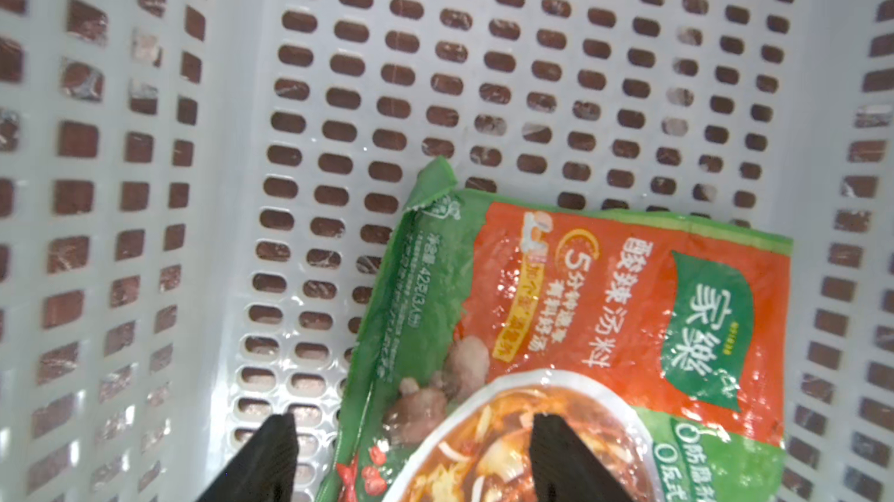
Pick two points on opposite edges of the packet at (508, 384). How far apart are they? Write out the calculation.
True size ≈ 15.7 cm
Edges: (356, 349), (782, 447)
Apparent size = √((782 − 356)² + (447 − 349)²) = 437 px
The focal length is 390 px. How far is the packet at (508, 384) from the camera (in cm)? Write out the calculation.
Depth = focal length × true size / apparent size = 390 × 15.7 / 437 = 14.0 cm
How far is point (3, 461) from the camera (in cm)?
8.2
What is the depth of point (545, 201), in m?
0.13
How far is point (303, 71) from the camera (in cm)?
12.1
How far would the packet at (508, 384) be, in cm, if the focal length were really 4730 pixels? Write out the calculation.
Depth = focal length × true size / apparent size = 4730 × 15.7 / 437 = 169.9 cm
